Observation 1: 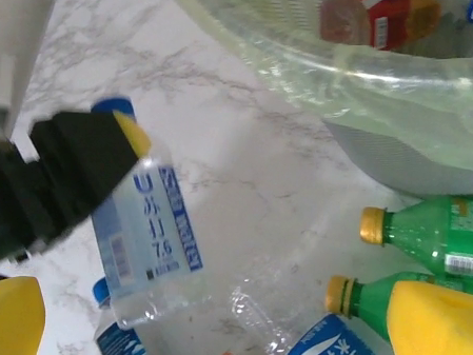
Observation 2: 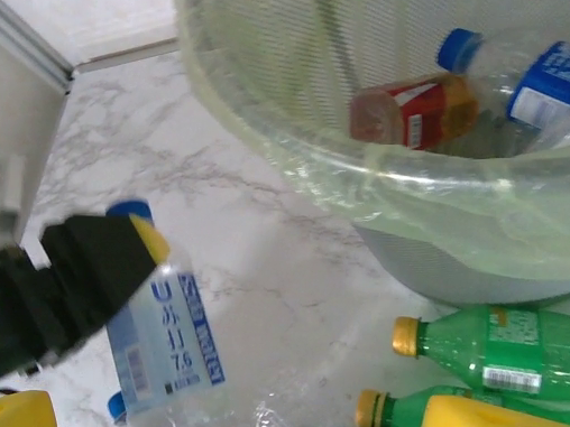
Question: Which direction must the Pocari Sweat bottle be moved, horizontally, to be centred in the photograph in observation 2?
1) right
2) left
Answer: 1

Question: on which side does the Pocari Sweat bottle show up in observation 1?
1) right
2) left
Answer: 2

